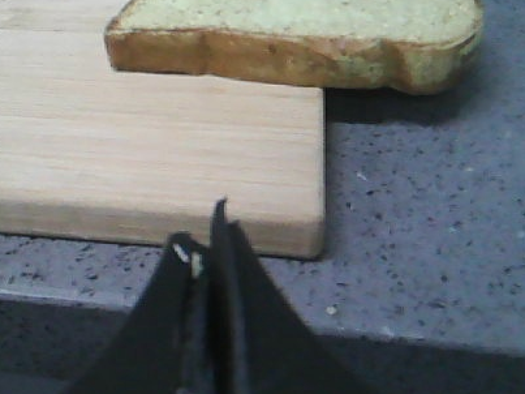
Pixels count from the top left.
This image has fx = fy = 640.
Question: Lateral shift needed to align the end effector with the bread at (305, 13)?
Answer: Right: 4.0 cm.

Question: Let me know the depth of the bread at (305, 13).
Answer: 25.5 cm.

